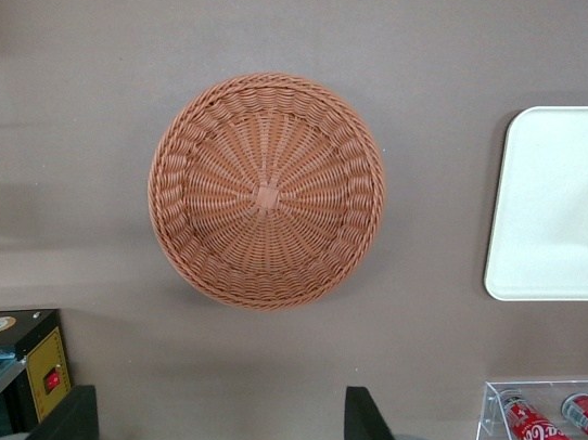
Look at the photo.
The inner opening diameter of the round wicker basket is 10.8 inches.
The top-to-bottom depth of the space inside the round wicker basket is 1.7 inches.
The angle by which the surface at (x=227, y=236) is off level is 3°.
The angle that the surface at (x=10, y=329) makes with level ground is 90°.
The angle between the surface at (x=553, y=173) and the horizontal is 1°.
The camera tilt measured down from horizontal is 78°.
